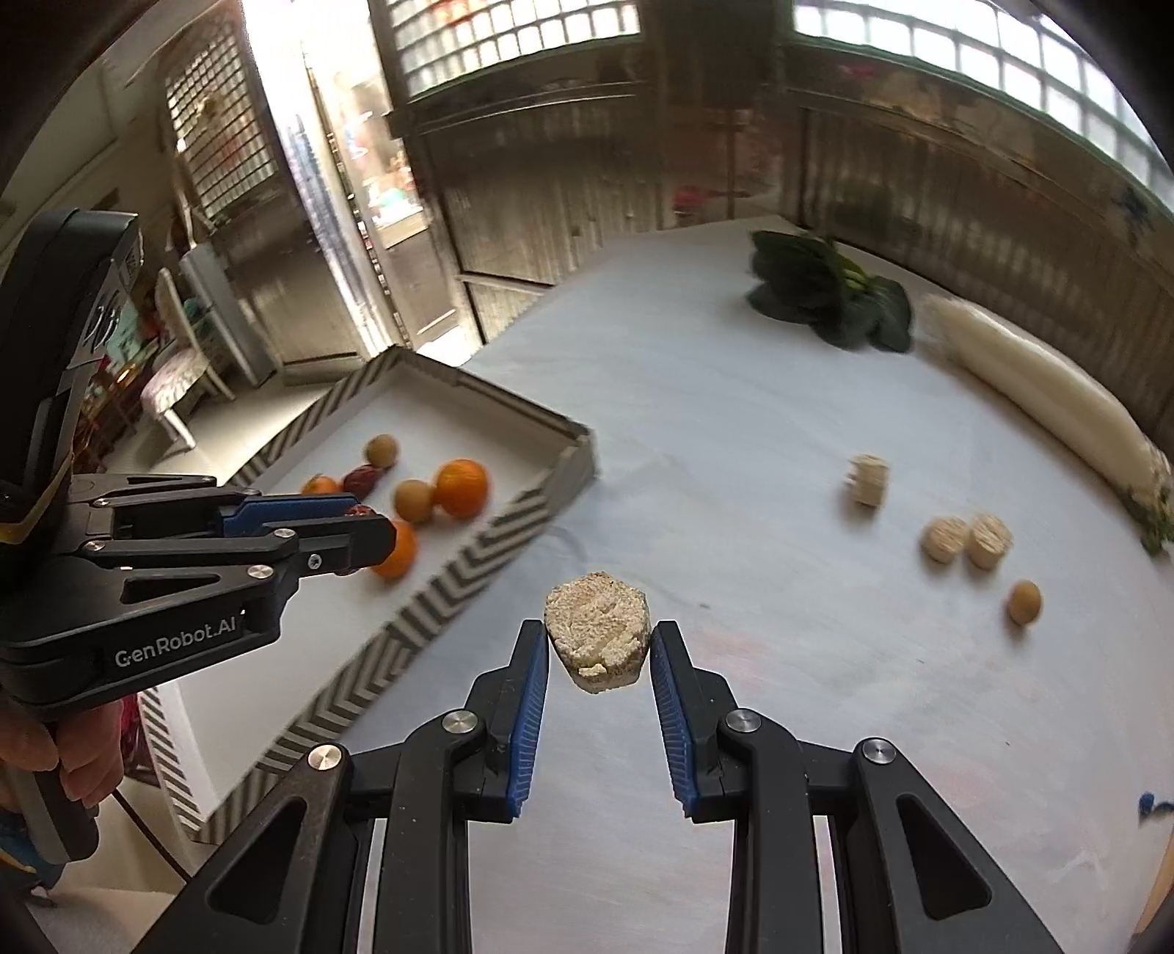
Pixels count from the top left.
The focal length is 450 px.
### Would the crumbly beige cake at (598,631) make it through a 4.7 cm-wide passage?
Yep.

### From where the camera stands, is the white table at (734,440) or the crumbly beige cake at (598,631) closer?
The crumbly beige cake.

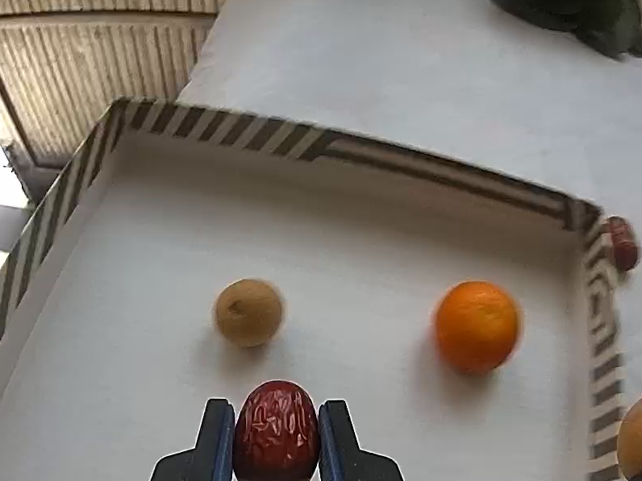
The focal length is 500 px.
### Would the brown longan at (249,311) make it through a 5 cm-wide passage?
Yep.

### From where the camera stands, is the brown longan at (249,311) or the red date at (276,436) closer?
The red date.

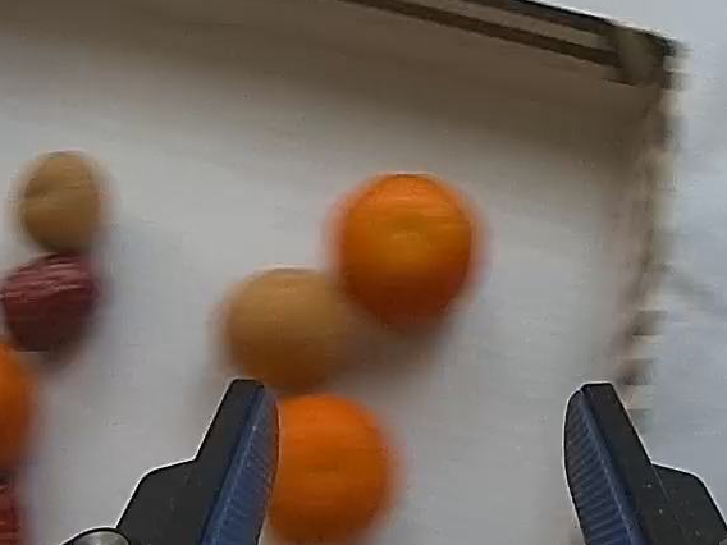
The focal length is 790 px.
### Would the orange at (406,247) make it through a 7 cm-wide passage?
Yep.

